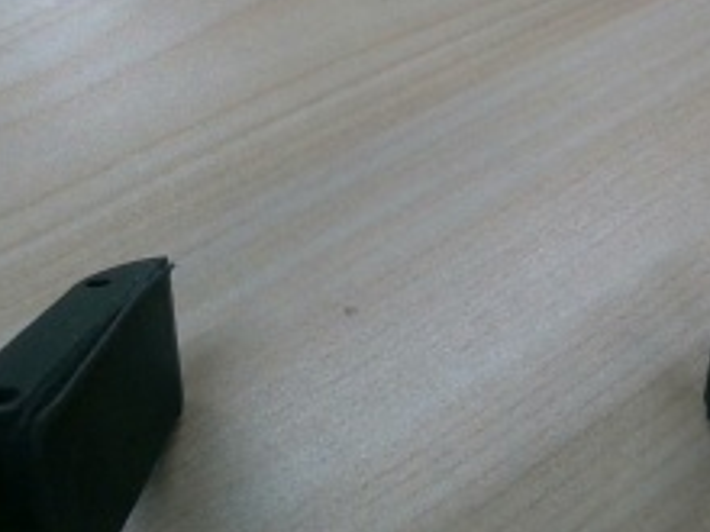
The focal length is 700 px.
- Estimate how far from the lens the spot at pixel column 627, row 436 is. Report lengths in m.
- Roughly 0.104 metres.
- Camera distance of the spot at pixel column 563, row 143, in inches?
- Close to 5.1 inches.
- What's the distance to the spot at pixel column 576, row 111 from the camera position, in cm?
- 13.2 centimetres, roughly.
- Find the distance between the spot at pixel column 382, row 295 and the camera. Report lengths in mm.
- 115 millimetres from the camera.
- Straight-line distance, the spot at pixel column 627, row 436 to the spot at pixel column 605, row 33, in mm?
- About 83 millimetres.
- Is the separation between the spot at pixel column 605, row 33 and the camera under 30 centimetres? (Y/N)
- Y.
